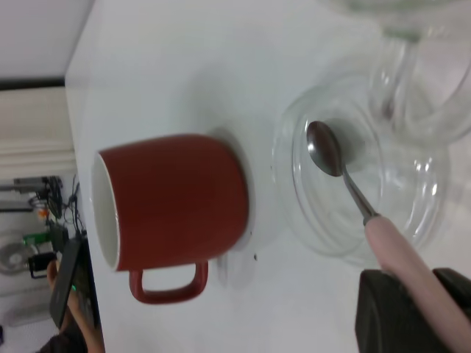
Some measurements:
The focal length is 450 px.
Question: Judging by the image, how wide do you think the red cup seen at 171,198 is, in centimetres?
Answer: 11.0 centimetres.

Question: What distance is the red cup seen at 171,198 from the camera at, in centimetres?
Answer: 27.1 centimetres.

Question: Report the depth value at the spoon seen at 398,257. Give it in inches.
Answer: 4.6 inches.

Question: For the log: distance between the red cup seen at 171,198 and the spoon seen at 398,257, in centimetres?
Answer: 17.4 centimetres.

